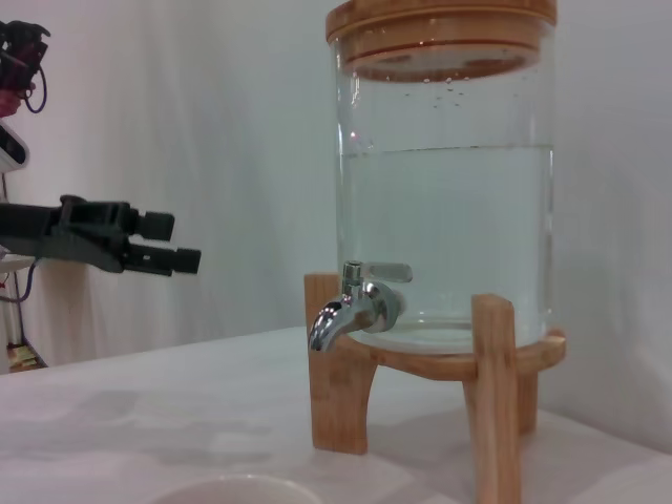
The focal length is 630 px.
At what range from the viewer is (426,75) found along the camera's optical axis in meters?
0.385

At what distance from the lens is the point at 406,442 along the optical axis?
53.4cm

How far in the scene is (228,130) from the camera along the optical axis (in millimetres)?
1091

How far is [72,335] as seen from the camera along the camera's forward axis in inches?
92.65

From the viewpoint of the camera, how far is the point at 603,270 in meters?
0.529

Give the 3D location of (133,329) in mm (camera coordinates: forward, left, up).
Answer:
(1683, 551, -195)

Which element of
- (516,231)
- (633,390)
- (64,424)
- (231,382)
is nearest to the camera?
(516,231)

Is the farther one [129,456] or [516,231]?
[129,456]

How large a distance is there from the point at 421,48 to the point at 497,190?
97 mm

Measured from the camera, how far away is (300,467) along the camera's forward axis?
1.629 feet

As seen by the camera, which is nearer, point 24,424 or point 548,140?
point 548,140

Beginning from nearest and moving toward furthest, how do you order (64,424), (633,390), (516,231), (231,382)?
(516,231) < (633,390) < (64,424) < (231,382)

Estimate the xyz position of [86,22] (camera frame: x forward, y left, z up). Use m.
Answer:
(1.737, 0.694, 0.630)

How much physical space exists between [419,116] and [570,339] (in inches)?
11.03

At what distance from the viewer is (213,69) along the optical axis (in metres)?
1.114

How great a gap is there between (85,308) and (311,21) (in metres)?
1.601

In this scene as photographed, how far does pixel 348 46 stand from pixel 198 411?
388mm

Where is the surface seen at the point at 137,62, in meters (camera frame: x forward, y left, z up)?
(1.435, 0.461, 0.432)

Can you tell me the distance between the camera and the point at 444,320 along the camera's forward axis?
0.401m

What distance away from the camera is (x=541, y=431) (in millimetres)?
546

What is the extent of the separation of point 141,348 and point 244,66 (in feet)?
2.962

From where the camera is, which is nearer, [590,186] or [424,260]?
[424,260]

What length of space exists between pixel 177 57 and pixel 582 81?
91.0cm
